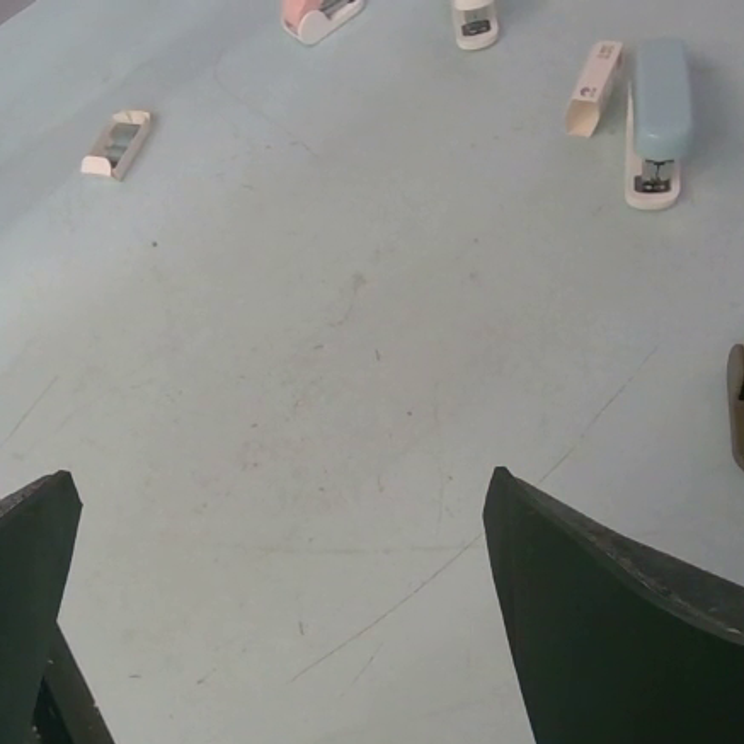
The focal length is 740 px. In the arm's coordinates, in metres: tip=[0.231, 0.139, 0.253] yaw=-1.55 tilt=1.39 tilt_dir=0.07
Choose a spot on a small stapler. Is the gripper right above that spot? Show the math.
Small stapler: pixel (658, 118)
Going straight down, the gripper lands at: (409, 670)
Offset right in the picture: about 0.165 m
Offset up in the picture: about 0.270 m
Picture right, in the arm's axes = (cos(yaw), sin(yaw)) = (cos(-1.55), sin(-1.55)) = (0.021, -1.000)
Picture up, in the arm's axes = (-sin(yaw), cos(yaw)) = (1.000, 0.021)
Move = offset right * picture right + offset up * picture up = 0.165 * (0.021, -1.000) + 0.270 * (1.000, 0.021) = (0.273, -0.159) m
New position = tip + move = (0.231, 0.139) + (0.273, -0.159) = (0.504, -0.020) m
Distance to move = sqrt(0.273^2 + (-0.159)^2) = 0.316 m
Lined up (within 0.02 m)? 0.316 >= 0.02, so no
